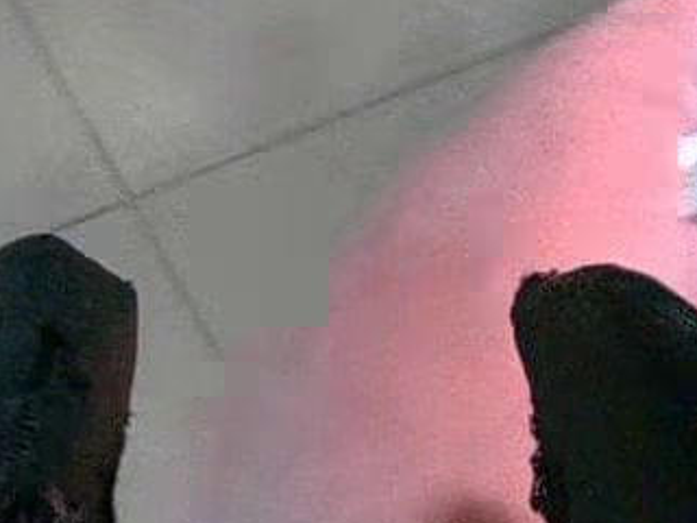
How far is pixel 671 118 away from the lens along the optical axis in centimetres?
23.6

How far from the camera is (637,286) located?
8.9cm

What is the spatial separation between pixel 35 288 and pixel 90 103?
2.094 ft

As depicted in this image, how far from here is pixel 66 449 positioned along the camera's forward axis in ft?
0.218

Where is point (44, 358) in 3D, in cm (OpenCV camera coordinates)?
(-2.5, 0.8, 7.2)

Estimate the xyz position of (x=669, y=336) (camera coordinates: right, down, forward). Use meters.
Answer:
(0.028, 0.006, 0.081)

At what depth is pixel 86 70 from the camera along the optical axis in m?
0.696

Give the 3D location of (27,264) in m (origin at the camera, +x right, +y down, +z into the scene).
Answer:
(-0.032, 0.000, 0.085)

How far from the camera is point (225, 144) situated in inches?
26.81

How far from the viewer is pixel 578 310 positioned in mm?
93

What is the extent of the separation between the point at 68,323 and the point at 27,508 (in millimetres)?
20

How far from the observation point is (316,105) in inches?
28.12

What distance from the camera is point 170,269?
61.7 centimetres

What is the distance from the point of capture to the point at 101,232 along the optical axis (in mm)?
624

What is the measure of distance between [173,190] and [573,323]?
22.92 inches
